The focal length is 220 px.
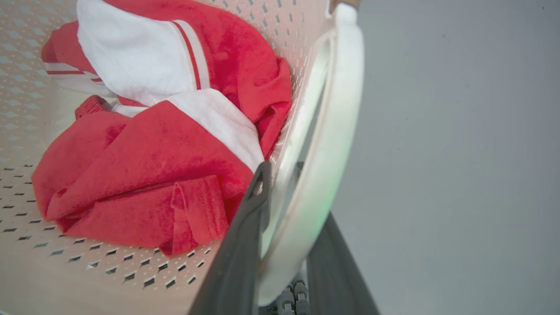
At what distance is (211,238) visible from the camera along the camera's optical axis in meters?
0.163

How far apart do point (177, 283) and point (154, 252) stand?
0.037m

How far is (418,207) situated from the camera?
0.308 metres

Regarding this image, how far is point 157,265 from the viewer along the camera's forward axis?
0.513ft

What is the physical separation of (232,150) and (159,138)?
2.14 inches

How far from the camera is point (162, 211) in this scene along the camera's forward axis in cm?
16.0

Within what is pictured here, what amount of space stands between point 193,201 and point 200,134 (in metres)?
0.051

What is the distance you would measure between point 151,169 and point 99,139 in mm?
55

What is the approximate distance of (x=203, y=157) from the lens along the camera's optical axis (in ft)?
0.542

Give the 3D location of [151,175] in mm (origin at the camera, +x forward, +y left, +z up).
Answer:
(158, 95, -16)

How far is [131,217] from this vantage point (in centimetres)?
15.5

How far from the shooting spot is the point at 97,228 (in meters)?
0.150

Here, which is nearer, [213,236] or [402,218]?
[213,236]

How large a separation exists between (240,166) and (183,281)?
3.52 inches

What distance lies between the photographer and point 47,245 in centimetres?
14.0

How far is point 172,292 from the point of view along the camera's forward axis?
0.135 meters

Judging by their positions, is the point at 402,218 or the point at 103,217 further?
the point at 402,218

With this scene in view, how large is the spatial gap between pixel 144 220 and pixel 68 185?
70 mm

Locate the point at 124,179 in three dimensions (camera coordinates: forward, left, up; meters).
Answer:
(0.153, 0.113, -0.018)

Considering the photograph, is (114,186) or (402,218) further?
(402,218)

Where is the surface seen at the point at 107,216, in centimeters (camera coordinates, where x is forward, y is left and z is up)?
(15.1, 12.5, -4.6)
